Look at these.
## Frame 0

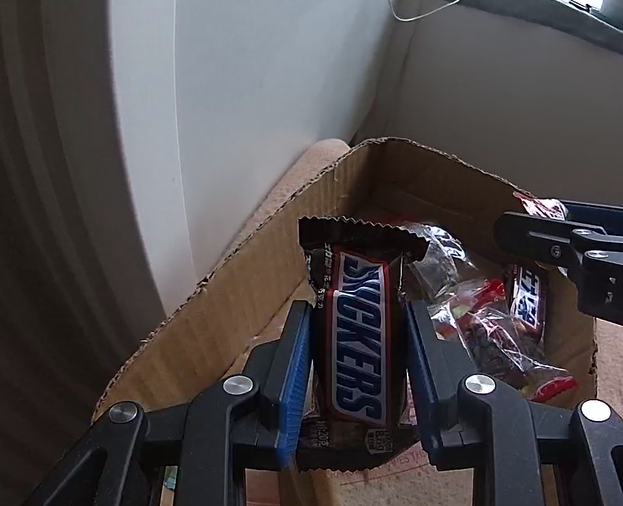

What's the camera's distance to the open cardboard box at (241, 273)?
about 17.6 centimetres
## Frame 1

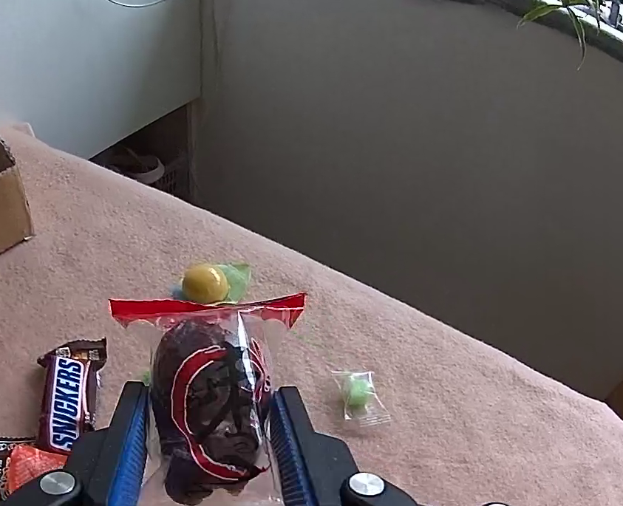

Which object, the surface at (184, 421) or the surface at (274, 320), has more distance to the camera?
the surface at (274, 320)
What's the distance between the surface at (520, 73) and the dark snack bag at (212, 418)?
about 61.8 centimetres
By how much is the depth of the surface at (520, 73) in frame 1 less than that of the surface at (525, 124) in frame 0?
9.5 centimetres
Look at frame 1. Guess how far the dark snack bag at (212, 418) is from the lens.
about 9.7 centimetres
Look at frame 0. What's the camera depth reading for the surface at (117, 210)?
about 14.4 centimetres
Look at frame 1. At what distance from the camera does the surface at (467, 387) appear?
about 26.3 centimetres
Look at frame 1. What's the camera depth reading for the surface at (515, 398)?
about 26.1 centimetres
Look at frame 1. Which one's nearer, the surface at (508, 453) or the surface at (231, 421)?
the surface at (231, 421)
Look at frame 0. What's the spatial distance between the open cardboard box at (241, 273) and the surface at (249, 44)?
about 12.6 centimetres
